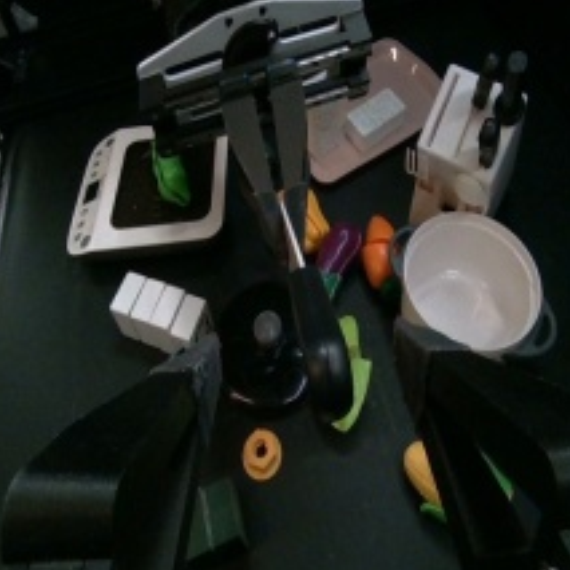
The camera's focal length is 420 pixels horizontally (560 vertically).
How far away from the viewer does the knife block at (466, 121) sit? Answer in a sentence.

The distance from the camera to the knife block at (466, 121) is 41.8 cm.

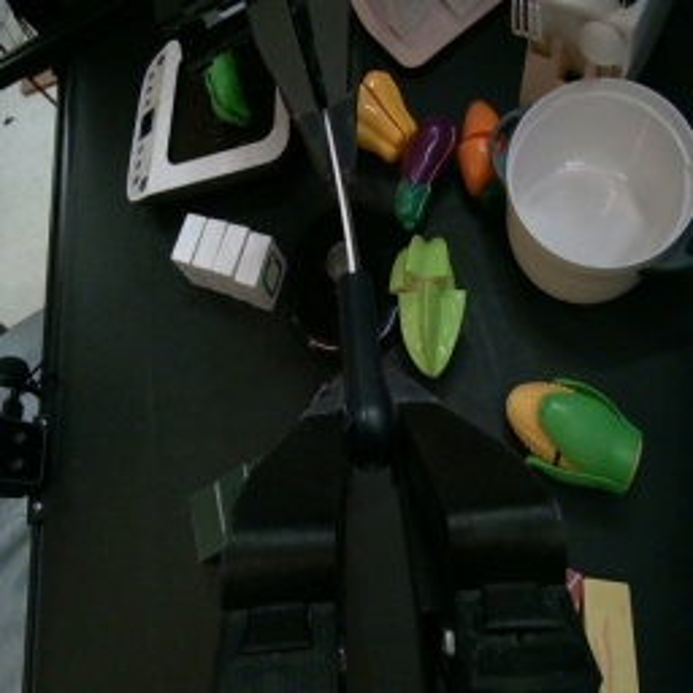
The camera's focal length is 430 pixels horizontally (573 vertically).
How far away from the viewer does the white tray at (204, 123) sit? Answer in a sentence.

The distance from the camera to the white tray at (204, 123) is 44.0 cm.

